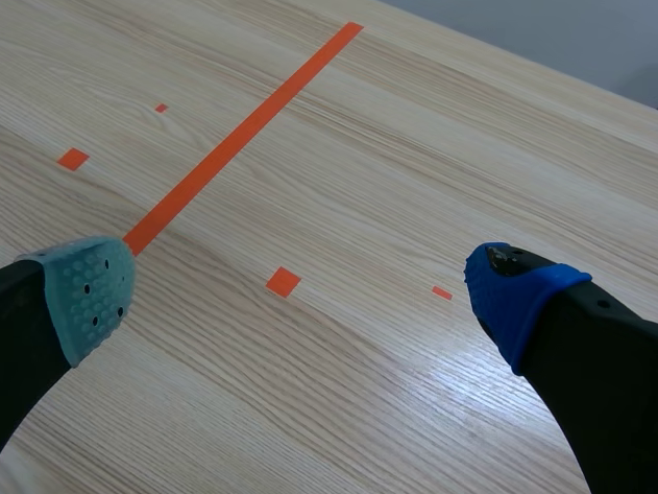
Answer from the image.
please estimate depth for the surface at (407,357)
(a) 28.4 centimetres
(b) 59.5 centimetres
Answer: (a)
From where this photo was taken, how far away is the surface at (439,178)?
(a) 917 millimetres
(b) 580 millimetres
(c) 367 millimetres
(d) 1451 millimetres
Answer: (c)
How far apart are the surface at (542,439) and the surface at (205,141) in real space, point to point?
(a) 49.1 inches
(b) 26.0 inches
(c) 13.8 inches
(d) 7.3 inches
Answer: (c)
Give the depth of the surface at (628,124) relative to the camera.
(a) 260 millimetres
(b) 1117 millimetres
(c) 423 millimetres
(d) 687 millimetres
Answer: (c)
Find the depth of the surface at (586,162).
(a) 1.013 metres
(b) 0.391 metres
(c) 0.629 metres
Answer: (b)
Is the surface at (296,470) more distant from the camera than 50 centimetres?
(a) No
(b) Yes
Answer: (a)
